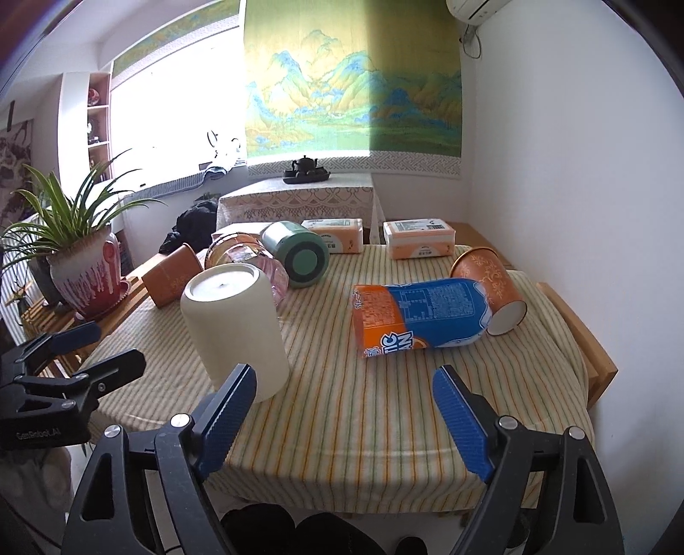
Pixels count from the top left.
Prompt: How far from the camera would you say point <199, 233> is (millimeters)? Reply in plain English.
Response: The depth of point <199, 233> is 1335 millimetres.

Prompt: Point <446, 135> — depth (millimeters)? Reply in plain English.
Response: Seen from the camera, point <446, 135> lies at a depth of 1435 millimetres.

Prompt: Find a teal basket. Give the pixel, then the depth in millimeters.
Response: I can't spot any teal basket.

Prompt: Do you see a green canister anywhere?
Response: yes

